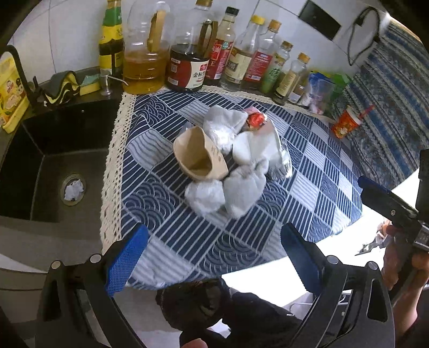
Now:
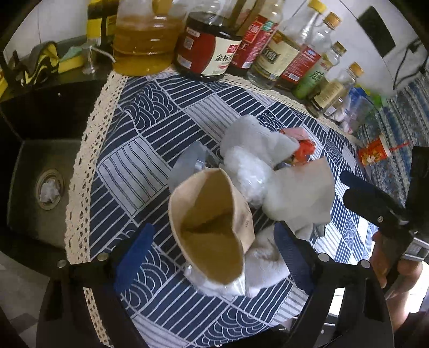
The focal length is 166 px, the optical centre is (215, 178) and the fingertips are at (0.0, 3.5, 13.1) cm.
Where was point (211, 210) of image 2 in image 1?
[197, 152]
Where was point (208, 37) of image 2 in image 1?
[185, 62]
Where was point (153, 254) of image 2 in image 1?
[164, 192]
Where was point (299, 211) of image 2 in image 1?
[257, 154]
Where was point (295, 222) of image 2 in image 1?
[254, 160]
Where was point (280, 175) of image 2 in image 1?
[241, 136]
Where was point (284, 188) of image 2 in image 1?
[245, 142]
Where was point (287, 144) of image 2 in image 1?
[239, 116]
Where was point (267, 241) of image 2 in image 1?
[237, 173]
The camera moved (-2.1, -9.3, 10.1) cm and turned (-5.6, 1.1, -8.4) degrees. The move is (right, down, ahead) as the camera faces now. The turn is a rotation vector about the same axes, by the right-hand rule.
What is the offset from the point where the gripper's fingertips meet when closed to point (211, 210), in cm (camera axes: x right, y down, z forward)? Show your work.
Same point in image 1: (197, 152)
Lens distortion: small
Corrected for the turn = (197, 152) rotated by (5.6, -1.1, 8.4) degrees = (199, 132)
Parallax in y = 132 − 210 = -78 px
Pixels from centre = 132 − 178 = -46 px
Depth = (focal length × move down − pixels from centre × move ahead) / parallax = (166 × (-9.3) − (-46) × 10.1) / (-78) = (-1543.8 − (-464.6)) / (-78) = -1079.2 / (-78) = 13.8 cm
Right of the camera = (x − centre x) × depth / focal length = (211 − 215) × 13.8 / 166 = -0.3 cm
Down from the camera = (y − centre y) × depth / focal length = (210 − 178) × 13.8 / 166 = 2.7 cm
Offset = (right, down, depth) − fingertips = (-0.3, 2.7, 13.8) − (0.0, 3.5, 13.1) = (-0.3, -0.8, 0.7) cm
Between the fingers? maybe
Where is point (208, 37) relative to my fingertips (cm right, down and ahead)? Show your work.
Same point in image 1: (185, 62)
Lens distortion: too large to triangulate
Estimated depth ≈ 17.4 cm
Right of the camera ≈ -1.0 cm
Down from the camera ≈ -20.5 cm
Offset = (right, down, depth) − fingertips = (-1.0, -20.5, 17.4) − (0.0, 3.5, 13.1) = (-1.0, -24.0, 4.3) cm
Between the fingers? no
